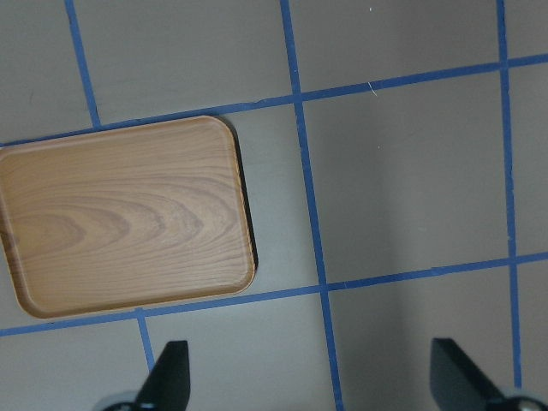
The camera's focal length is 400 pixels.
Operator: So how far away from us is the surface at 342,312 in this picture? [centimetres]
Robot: 52 cm
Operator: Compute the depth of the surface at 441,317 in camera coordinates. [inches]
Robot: 20 in
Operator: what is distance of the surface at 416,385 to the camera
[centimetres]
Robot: 54 cm
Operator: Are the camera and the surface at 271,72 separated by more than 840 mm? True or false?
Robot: False
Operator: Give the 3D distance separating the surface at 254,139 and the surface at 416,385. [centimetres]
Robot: 39 cm
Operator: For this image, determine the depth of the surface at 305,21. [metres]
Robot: 0.45 m
